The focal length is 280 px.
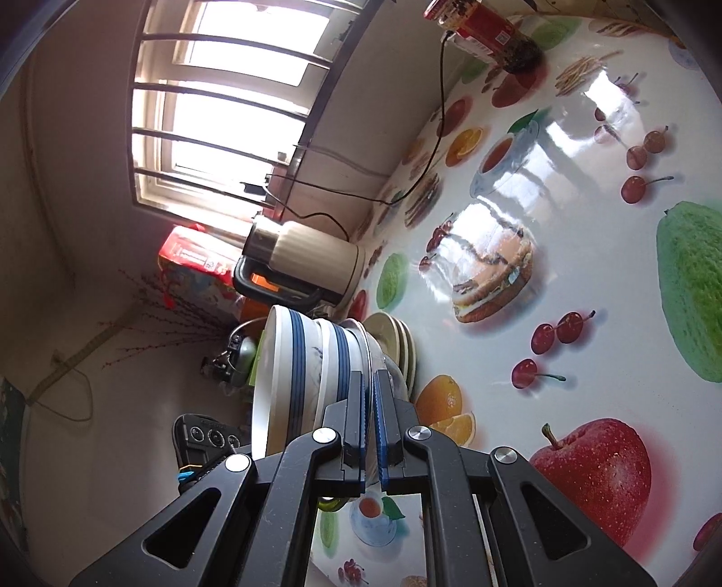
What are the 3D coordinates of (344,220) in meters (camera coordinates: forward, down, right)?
(0.701, -0.227, -0.042)

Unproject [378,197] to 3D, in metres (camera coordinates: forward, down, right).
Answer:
(0.625, -0.261, 0.042)

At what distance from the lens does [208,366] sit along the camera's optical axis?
3.683 feet

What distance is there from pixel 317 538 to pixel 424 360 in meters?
0.363

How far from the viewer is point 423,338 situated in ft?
0.908

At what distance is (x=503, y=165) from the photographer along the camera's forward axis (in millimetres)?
222

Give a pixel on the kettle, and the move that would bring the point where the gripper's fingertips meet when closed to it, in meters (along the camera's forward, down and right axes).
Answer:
[303,262], offset (0.389, -0.121, -0.112)

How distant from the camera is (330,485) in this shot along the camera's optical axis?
0.068 metres

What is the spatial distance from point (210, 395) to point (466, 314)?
1.231m

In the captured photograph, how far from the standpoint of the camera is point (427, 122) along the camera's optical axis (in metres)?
0.463

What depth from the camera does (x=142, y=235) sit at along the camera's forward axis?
2.483 feet

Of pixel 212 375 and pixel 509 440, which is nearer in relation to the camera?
pixel 509 440

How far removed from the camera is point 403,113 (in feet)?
1.515

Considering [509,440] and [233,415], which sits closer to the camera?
[509,440]

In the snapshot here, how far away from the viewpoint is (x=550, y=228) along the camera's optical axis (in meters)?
0.159

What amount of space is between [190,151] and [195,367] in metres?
0.928

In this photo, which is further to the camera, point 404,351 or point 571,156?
point 404,351

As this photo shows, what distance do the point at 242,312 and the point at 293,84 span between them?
0.621 metres
